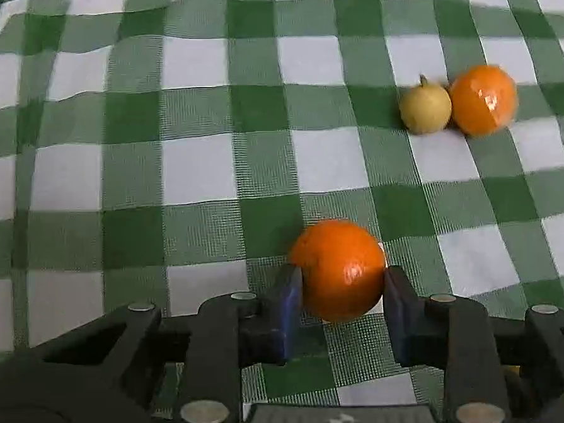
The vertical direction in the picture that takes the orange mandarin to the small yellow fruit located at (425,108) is up.
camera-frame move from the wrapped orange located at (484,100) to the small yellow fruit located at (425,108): 3.1 cm to the left, 0.5 cm down and 0.0 cm back
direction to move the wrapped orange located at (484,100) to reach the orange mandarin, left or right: left
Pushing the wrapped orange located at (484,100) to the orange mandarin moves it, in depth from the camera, closer
